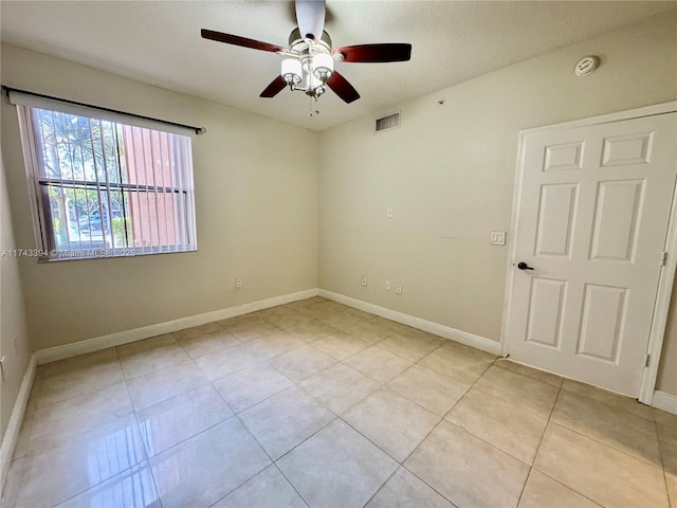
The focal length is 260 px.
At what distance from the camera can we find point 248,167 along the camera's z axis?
137 inches

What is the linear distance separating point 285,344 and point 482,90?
319cm

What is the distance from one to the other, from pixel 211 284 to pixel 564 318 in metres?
3.70

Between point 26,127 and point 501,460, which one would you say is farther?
point 26,127

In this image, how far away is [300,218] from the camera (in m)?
4.17

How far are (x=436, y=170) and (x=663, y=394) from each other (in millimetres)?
2491

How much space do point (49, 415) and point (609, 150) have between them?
14.2 ft

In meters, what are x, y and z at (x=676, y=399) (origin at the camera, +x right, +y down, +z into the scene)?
(2.34, 1.01, 1.83)

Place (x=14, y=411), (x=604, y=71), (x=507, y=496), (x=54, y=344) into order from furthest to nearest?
(x=54, y=344) → (x=604, y=71) → (x=14, y=411) → (x=507, y=496)

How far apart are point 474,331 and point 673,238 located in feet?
5.19

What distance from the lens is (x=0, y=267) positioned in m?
1.66

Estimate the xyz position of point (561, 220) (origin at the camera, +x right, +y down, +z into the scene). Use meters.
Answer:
(1.85, -0.28, 2.19)

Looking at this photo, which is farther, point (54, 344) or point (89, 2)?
point (54, 344)

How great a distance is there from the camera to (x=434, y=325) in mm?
3062

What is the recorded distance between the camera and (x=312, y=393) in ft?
6.61

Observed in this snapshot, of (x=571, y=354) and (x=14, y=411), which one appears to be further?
(x=571, y=354)

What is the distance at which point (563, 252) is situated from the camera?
2199 millimetres

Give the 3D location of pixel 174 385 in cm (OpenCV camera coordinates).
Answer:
(-131, 105, 209)

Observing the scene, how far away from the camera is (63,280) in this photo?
94.7 inches

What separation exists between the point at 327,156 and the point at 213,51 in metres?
2.12

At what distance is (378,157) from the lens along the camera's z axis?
11.2ft

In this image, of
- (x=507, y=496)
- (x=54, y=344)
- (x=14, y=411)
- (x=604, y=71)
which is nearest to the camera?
(x=507, y=496)

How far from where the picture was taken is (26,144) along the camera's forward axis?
2.15m
